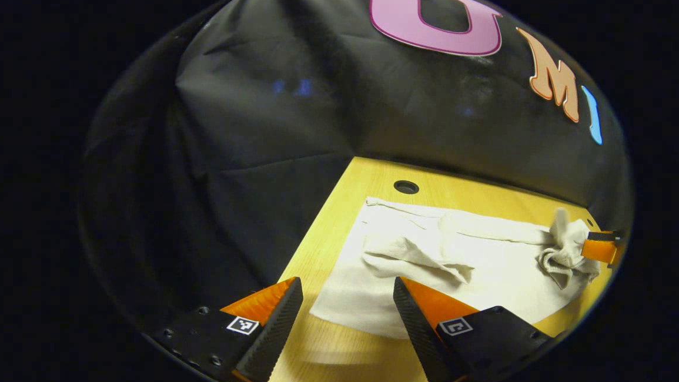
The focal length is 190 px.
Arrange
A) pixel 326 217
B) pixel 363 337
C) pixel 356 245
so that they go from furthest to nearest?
pixel 326 217 > pixel 356 245 > pixel 363 337

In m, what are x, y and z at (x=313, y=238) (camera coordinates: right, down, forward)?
(-0.033, 0.068, 0.230)

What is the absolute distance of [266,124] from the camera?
14.94 inches

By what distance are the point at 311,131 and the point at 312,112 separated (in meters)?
0.050

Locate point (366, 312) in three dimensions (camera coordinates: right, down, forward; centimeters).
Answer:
(2.3, 12.4, 13.6)

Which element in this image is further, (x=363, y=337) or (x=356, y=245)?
(x=356, y=245)

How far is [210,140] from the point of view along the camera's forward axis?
14.04 inches

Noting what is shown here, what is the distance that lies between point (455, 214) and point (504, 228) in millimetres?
105

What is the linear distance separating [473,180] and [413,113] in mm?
249

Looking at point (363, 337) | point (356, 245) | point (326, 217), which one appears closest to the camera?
point (363, 337)

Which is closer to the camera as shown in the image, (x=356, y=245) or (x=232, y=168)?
(x=356, y=245)

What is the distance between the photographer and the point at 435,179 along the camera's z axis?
39.5 centimetres

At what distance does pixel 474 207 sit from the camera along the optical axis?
0.988 feet

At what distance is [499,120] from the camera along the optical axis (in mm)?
282

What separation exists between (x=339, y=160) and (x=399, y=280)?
377 millimetres

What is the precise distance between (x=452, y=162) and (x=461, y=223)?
21.6 cm

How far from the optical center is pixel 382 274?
6.84 inches

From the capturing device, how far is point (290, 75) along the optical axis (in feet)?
1.089

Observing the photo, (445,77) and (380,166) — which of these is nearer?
(445,77)

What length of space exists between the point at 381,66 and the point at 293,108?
21.6 centimetres

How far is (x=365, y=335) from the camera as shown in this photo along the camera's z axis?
114 millimetres

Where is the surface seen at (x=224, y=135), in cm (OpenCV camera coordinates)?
(-27.0, -14.9, 36.3)

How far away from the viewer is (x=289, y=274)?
17.6cm
